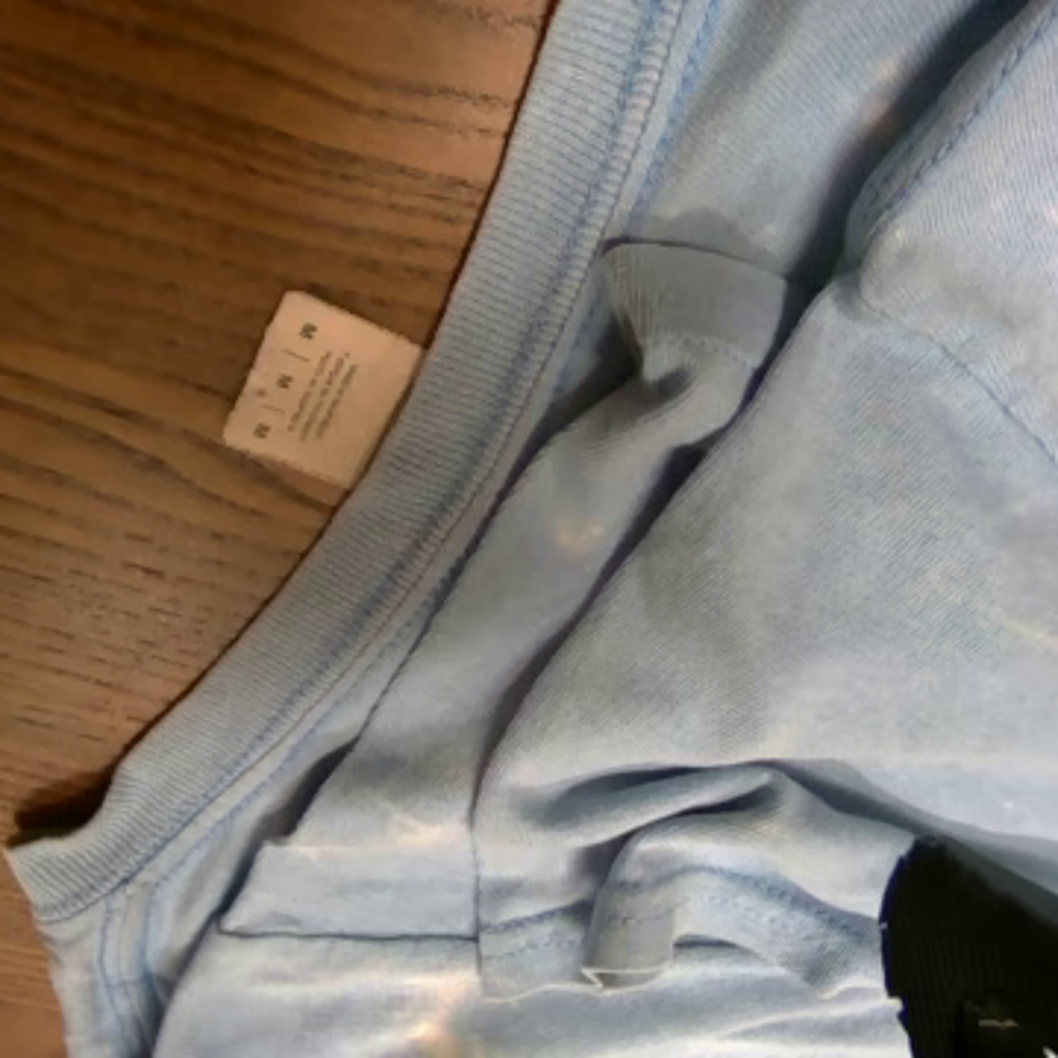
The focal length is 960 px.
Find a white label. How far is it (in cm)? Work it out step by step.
Location: (330, 377)
Endpoints: (290, 465), (355, 317)
Apparent size = √((355 - 290)² + (465 - 317)²) = 162 px
True size ≈ 2.6 cm
Distance = focal length · true size / apparent size = 960 · 2.6 / 162 = 15.4 cm
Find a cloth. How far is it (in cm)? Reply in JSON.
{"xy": [865, 586], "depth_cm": 14.8}
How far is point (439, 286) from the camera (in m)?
0.142
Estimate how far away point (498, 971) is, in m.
0.197
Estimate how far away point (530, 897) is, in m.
0.190
